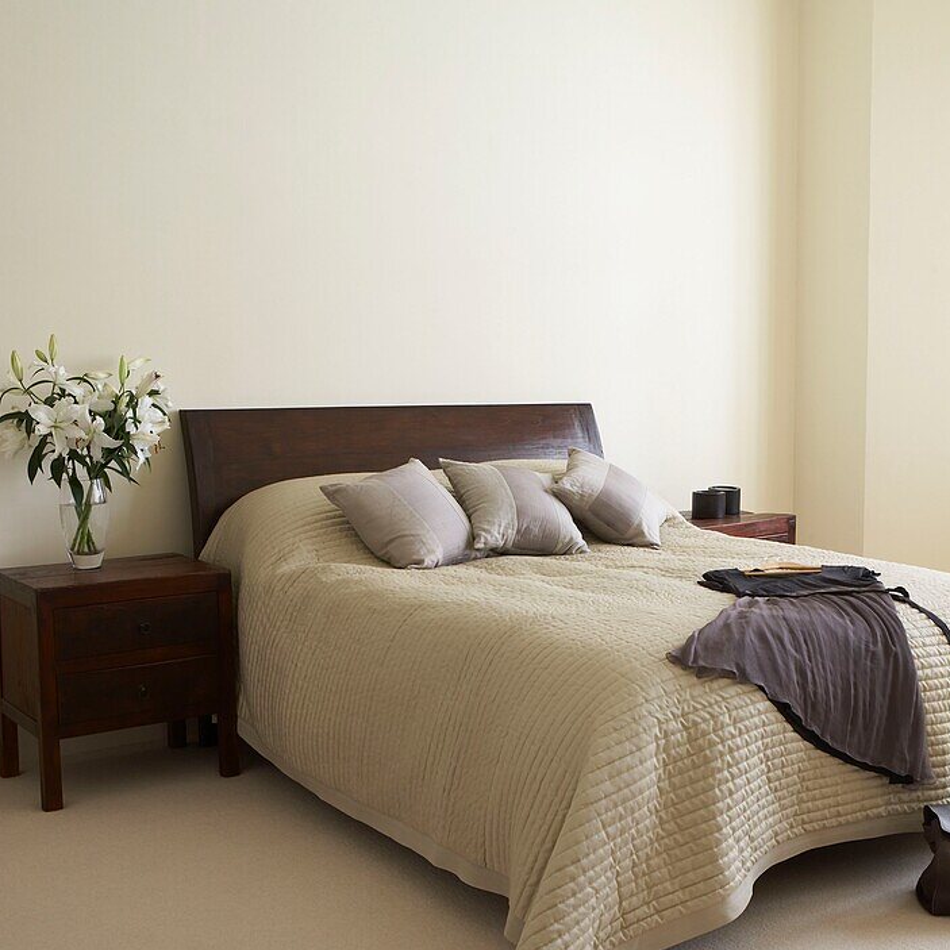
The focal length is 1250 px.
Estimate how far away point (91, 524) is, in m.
3.412
